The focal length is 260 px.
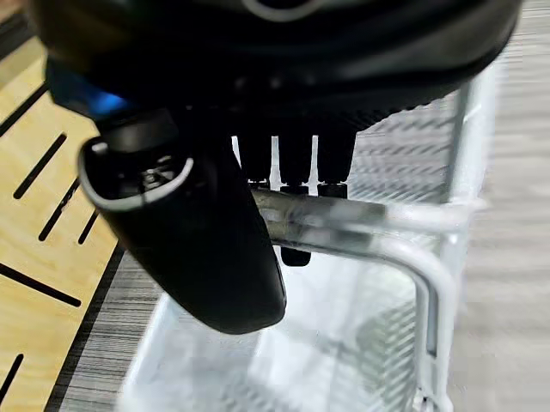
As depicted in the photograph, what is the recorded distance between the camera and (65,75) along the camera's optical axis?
0.167 feet

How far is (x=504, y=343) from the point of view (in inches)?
20.45

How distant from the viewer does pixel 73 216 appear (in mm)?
679

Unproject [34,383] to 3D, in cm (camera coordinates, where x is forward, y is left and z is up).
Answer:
(51.0, 48.0, -33.9)

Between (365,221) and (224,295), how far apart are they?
0.176 ft

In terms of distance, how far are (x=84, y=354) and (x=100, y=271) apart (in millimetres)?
213

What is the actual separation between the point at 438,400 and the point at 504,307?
1.856ft

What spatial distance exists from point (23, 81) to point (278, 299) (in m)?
0.847

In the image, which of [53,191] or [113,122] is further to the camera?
[53,191]

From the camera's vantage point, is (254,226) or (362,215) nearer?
(254,226)

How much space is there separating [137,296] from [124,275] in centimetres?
9.7

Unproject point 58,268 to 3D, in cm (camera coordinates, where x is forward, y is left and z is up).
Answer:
(61.0, 50.9, -12.7)

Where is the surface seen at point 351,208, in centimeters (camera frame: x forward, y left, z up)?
(9.1, -2.7, 0.2)

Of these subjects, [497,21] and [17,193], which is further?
[17,193]

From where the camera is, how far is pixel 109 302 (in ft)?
2.446

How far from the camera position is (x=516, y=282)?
586 mm

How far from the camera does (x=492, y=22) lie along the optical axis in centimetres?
4.7

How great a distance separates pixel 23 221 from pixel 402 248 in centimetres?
73.7

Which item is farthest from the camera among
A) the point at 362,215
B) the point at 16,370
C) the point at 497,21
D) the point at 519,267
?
the point at 519,267

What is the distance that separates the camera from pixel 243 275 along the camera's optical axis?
69 millimetres

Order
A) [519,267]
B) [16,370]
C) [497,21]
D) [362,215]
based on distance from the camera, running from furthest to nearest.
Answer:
[519,267], [16,370], [362,215], [497,21]

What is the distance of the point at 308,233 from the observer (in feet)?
0.313

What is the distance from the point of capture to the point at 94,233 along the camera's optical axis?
2.432ft
